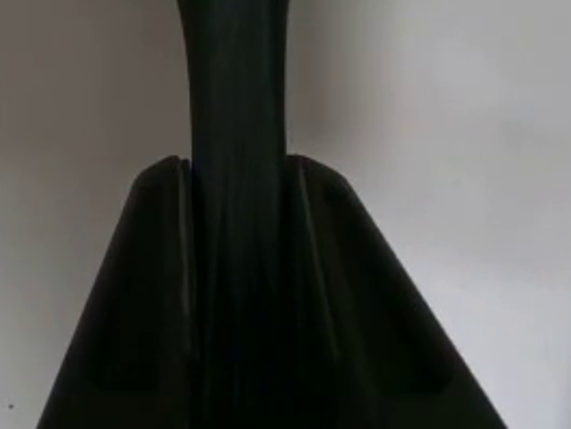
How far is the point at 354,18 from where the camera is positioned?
0.563 ft

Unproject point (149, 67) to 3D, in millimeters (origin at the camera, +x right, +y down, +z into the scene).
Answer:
(-34, -37, 172)

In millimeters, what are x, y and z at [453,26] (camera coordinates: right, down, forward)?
(40, -45, 176)

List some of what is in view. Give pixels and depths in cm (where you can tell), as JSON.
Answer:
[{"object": "drawer floor", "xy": [535, 132], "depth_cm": 18.8}, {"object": "black utensil", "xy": [233, 5]}]

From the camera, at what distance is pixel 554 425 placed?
0.700 feet

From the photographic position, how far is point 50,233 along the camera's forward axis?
0.585 feet

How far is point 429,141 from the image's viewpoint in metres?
0.184

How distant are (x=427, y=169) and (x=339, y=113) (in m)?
0.028

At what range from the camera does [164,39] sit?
17.1 centimetres

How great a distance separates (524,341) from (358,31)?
0.319ft

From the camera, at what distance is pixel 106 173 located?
0.178m

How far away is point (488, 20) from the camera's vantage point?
177mm

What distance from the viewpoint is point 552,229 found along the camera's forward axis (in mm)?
195

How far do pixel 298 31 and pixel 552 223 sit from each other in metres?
0.084
